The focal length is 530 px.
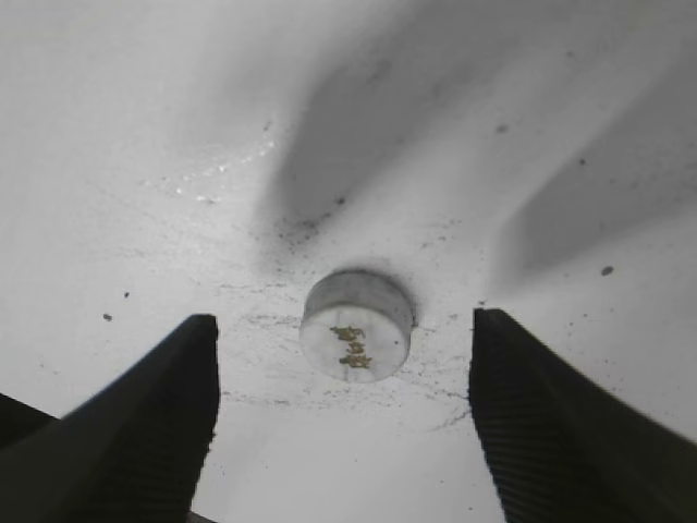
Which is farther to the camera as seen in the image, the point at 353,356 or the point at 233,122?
the point at 353,356

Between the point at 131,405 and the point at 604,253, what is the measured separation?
0.102 meters

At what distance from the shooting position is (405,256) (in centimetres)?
13.2

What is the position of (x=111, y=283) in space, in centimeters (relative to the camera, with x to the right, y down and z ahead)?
(-6.9, 1.2, 15.4)

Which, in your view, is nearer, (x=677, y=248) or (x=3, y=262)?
(x=677, y=248)

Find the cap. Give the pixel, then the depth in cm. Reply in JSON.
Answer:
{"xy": [358, 325], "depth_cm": 13.2}

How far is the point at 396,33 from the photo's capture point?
102 mm

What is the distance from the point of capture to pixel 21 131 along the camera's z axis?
0.423 feet

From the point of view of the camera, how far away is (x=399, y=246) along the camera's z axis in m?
0.131

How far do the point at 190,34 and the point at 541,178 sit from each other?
78mm

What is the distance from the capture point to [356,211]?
127mm

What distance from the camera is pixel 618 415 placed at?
0.078 metres

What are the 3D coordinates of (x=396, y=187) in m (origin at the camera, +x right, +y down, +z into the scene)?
(0.010, -0.012, 0.121)

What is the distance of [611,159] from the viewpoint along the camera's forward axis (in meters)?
0.109

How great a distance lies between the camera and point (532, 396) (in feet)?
0.286

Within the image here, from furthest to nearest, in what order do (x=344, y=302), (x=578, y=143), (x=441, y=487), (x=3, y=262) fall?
(x=441, y=487), (x=3, y=262), (x=344, y=302), (x=578, y=143)

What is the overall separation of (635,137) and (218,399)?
10.3 centimetres
